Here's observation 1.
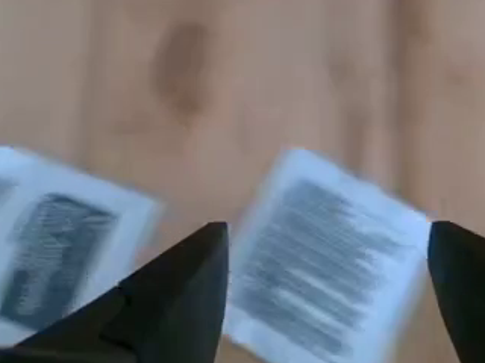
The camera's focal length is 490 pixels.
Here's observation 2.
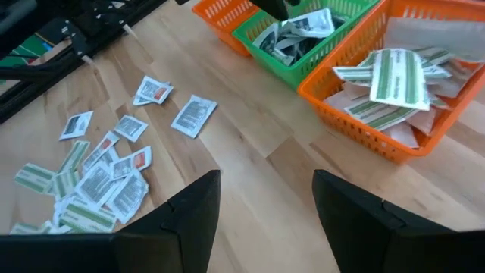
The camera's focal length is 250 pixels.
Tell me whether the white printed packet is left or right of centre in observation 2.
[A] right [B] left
[B] left

